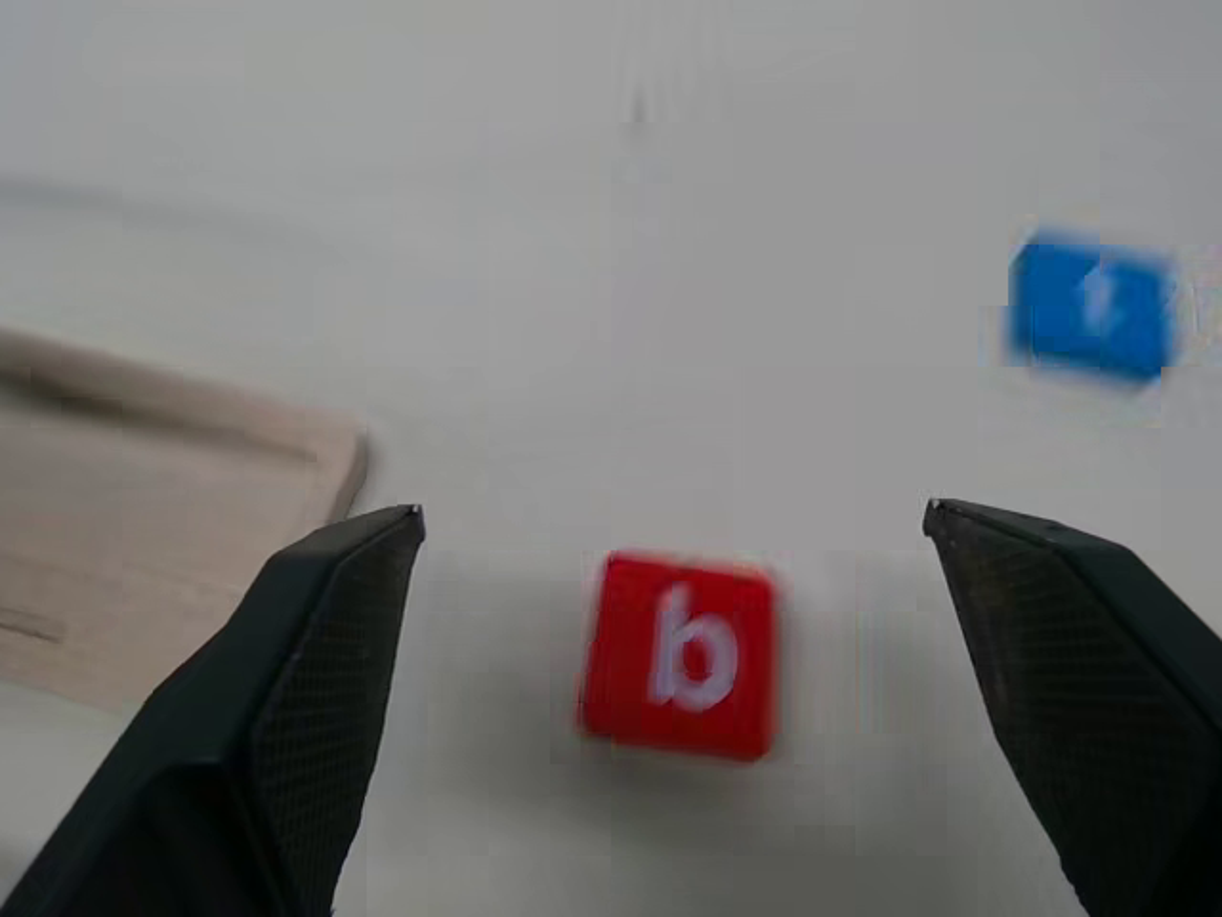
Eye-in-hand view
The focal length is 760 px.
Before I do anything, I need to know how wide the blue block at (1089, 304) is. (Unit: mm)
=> Approx. 36 millimetres.
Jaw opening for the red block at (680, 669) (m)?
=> Approx. 0.031 metres.
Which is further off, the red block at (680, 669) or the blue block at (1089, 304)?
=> The blue block.
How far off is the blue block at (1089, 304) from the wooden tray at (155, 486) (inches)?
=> Approx. 8.1 inches.
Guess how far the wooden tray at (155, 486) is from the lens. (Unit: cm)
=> Approx. 14.3 centimetres.
